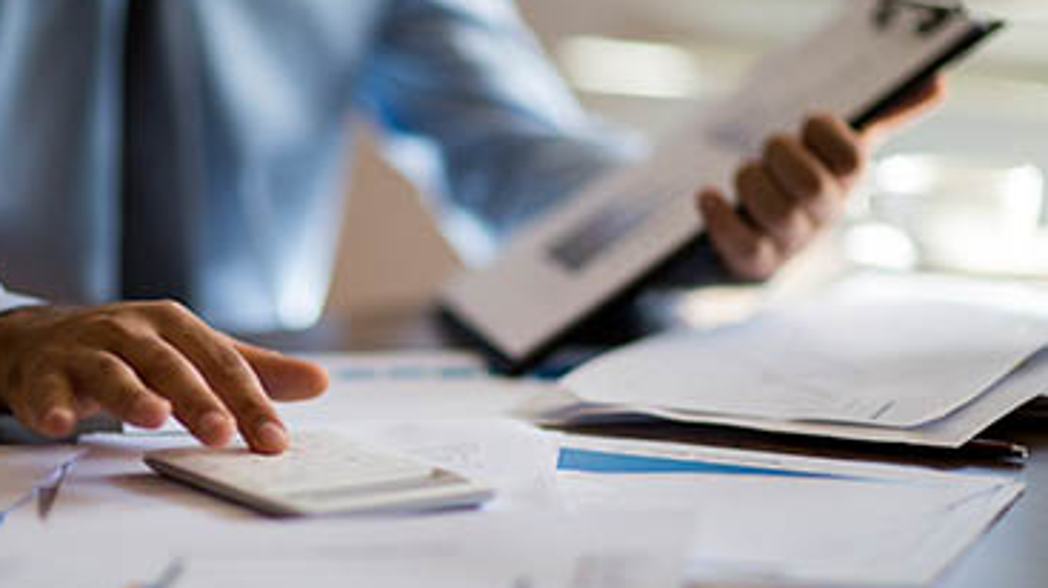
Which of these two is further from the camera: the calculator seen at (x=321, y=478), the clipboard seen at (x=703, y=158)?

the clipboard

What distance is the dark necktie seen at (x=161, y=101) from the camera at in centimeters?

155.1 cm

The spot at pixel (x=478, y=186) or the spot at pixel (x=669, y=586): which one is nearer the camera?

the spot at pixel (x=669, y=586)

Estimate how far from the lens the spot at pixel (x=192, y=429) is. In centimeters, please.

105.4 cm

